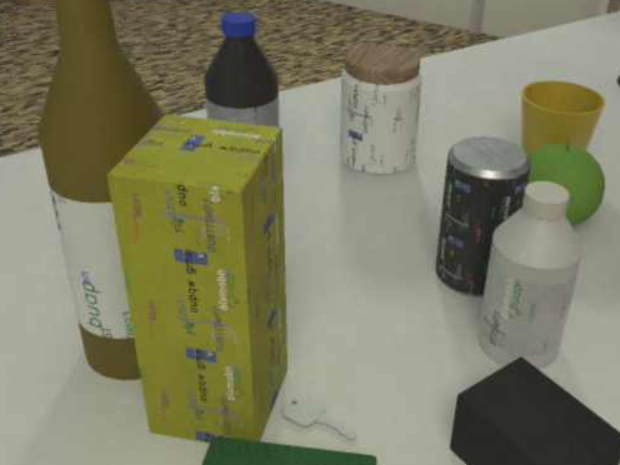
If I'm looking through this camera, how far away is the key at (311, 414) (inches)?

About 20.4 in

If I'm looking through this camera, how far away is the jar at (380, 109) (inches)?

About 29.3 in

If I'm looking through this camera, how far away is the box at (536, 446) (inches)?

About 17.0 in

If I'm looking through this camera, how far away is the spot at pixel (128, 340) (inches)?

About 20.9 in

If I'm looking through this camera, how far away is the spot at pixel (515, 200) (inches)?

About 22.6 in

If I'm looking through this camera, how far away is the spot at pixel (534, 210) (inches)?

About 19.6 in

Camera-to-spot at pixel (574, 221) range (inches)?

About 26.9 in

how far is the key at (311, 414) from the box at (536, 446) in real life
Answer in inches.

About 6.2 in

